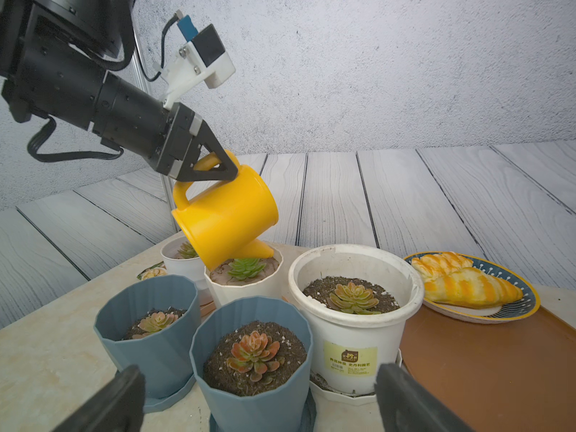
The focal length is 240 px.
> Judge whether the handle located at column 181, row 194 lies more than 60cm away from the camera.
No.
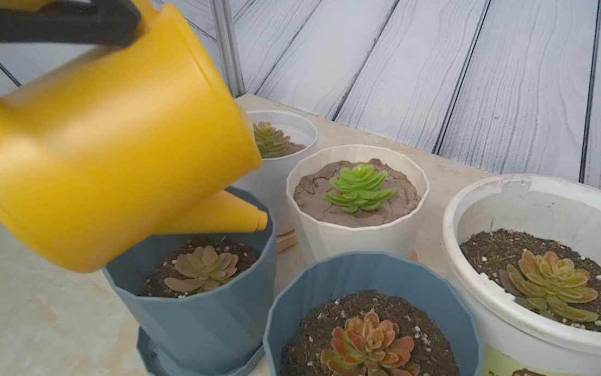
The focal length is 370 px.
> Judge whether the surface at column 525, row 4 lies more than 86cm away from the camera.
No.
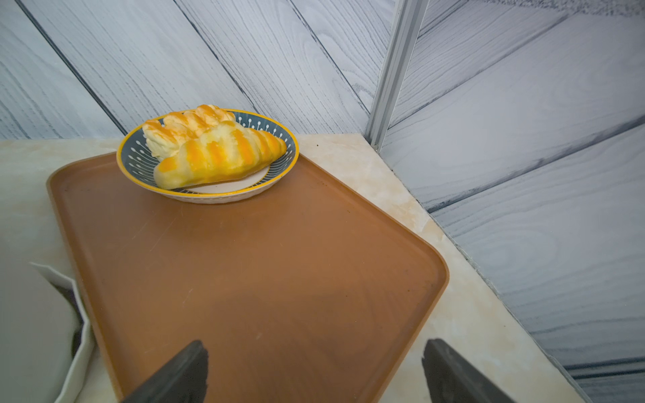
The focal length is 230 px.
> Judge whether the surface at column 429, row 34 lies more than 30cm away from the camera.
Yes.
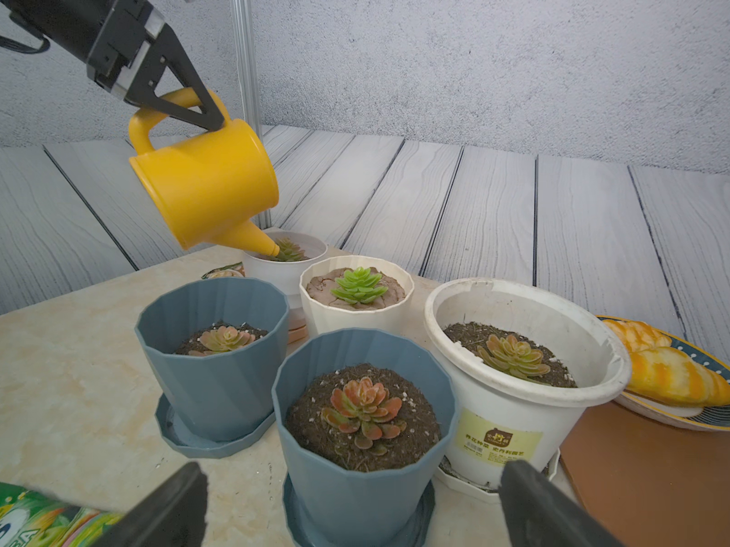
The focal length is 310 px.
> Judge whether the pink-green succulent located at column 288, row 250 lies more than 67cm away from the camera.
No.
